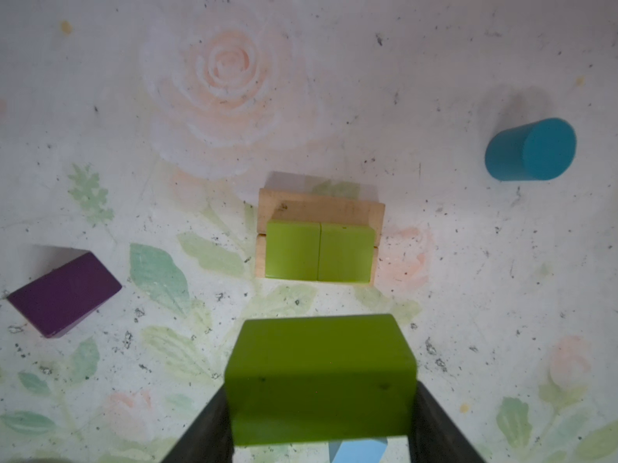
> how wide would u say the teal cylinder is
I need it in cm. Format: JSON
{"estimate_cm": 2.8}
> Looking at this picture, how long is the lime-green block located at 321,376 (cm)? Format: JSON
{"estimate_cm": 5.9}
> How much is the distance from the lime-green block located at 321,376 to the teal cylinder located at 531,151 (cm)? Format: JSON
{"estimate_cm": 15.1}
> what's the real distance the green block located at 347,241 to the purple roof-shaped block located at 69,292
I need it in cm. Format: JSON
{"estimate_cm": 16.6}
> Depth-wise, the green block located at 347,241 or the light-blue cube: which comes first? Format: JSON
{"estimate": "green block"}
